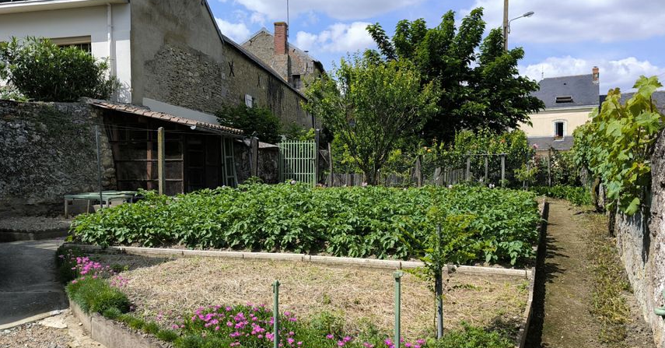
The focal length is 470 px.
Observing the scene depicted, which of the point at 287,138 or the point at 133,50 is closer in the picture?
the point at 133,50

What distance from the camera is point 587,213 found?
11394 mm

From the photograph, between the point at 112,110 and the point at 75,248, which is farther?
the point at 112,110

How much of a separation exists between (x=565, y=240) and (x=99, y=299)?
7.51 m

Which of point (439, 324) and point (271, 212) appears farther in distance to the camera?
point (271, 212)

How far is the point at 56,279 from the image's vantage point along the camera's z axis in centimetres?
667

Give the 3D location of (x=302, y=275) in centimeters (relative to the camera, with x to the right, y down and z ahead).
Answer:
(-37, 128, 594)

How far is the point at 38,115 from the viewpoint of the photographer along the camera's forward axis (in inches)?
470

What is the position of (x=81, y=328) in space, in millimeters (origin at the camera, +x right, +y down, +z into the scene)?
(-2535, 1556, 4837)

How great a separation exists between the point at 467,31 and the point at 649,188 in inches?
752

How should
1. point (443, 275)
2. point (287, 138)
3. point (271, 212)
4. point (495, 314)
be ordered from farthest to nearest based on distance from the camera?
point (287, 138), point (271, 212), point (443, 275), point (495, 314)

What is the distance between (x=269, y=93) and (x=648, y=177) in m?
23.5

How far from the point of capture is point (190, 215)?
804 cm

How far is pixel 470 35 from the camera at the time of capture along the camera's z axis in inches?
861

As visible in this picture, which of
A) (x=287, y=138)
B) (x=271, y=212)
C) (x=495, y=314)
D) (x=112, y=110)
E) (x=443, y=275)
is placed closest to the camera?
(x=495, y=314)

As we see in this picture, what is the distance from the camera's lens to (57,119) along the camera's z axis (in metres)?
12.3

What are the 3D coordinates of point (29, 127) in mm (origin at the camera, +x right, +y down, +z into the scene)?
(-7350, -1133, 11711)

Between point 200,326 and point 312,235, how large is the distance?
3.19 m

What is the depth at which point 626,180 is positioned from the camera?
4.74m

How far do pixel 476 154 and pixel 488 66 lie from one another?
7.68 metres

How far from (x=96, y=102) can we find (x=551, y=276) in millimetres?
12054

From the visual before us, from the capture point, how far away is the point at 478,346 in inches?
132

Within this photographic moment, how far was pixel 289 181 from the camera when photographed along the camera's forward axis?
12561mm
